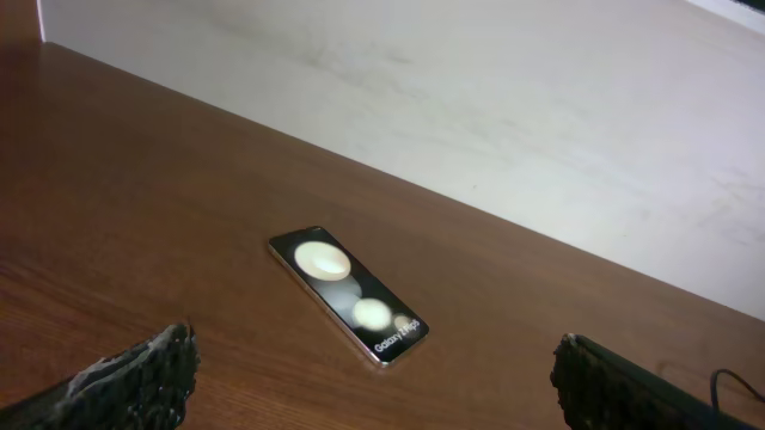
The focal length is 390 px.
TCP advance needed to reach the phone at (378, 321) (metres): 0.20
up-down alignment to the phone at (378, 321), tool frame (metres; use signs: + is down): 0.16
